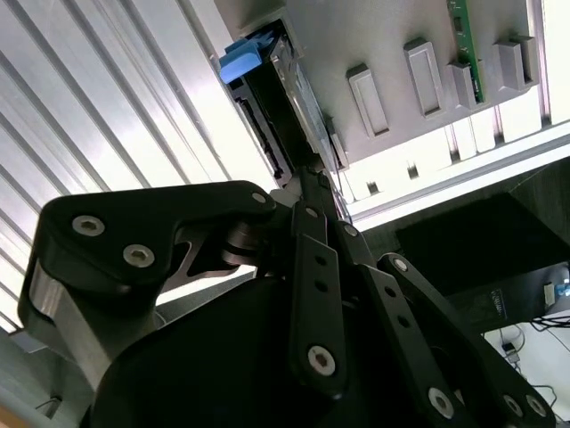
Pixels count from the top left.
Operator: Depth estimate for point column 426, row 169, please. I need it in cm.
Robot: 33.1 centimetres.
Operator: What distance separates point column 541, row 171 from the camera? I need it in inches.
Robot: 47.1 inches.
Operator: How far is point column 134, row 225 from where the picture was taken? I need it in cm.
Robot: 8.4 centimetres.
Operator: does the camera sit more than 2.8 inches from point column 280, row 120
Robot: Yep.
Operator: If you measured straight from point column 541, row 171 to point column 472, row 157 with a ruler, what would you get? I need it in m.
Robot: 1.126 metres.
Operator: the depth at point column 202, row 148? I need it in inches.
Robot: 12.8 inches.
